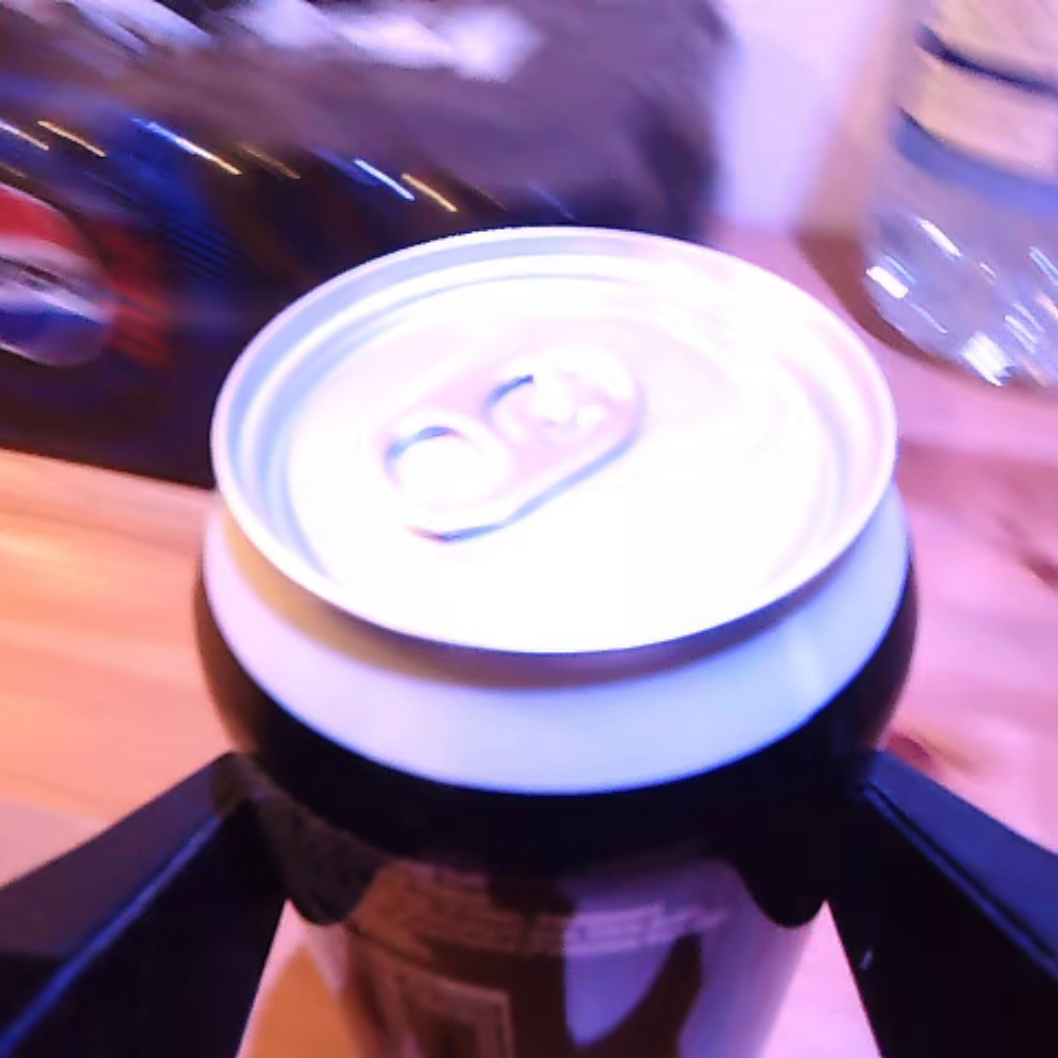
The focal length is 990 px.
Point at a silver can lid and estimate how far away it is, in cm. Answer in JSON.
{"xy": [536, 439], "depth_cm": 9.0}
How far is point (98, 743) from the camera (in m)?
0.268
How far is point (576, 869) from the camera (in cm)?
7.5
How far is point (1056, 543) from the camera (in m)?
0.341
